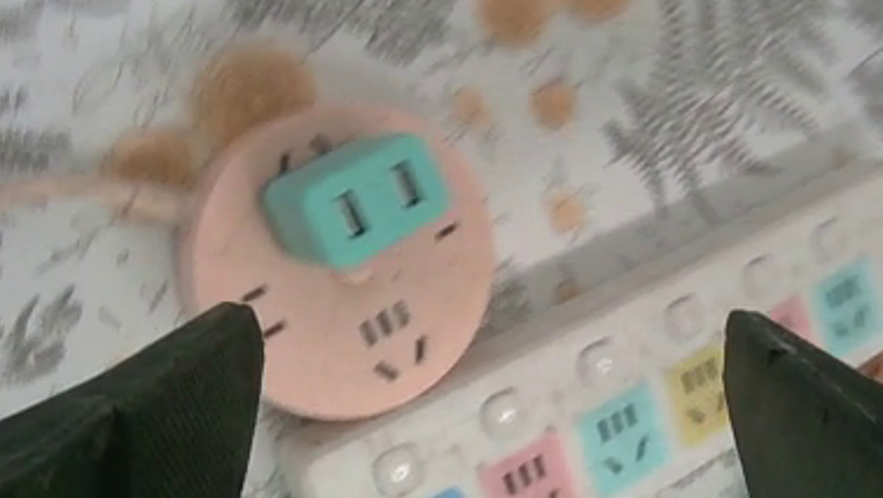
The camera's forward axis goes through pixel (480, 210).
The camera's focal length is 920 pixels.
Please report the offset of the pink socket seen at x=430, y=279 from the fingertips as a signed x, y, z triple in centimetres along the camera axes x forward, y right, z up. (15.6, -1.8, -0.4)
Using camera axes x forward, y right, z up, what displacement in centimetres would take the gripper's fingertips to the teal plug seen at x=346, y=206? (9.7, -3.7, 2.0)
